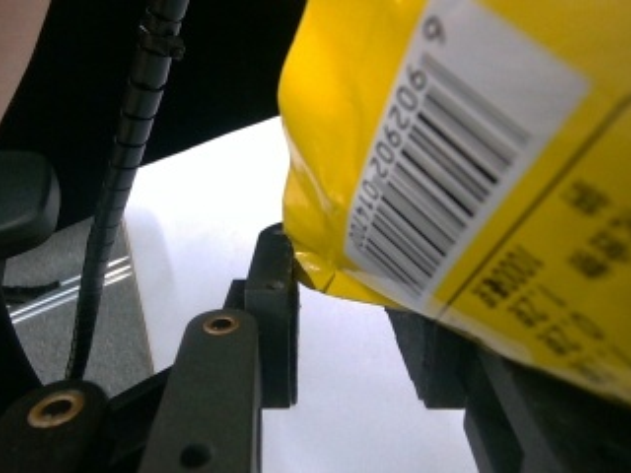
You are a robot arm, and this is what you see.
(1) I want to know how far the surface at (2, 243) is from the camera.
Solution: Maybe 21.1 cm.
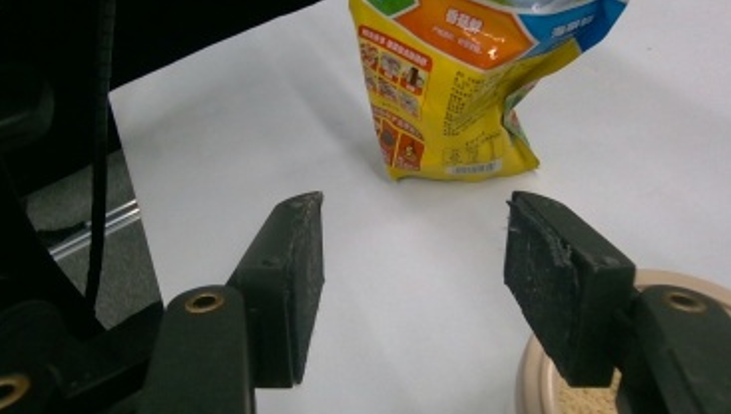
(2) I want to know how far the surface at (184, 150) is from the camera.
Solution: Maybe 35.3 cm.
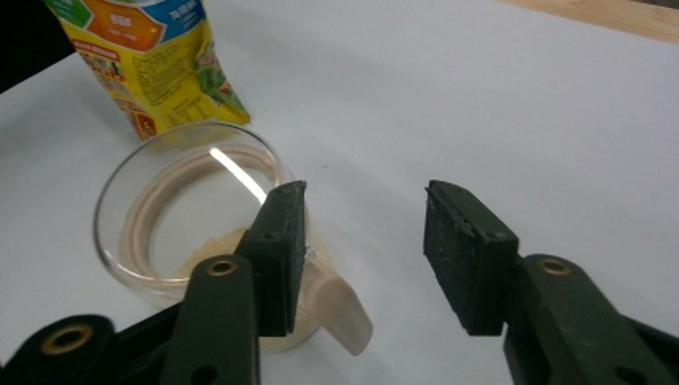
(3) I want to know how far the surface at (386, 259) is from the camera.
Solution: Maybe 21.2 cm.
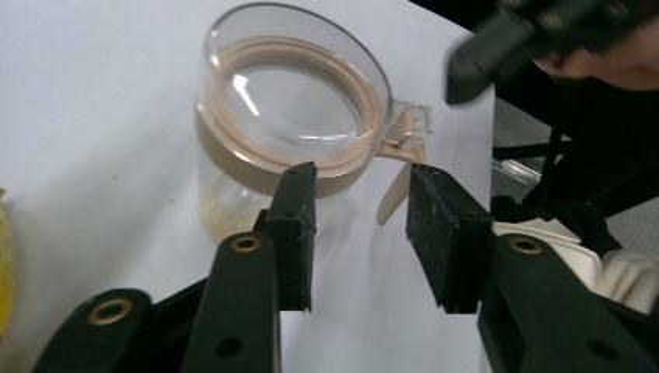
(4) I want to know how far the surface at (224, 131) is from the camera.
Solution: Maybe 11.8 cm.
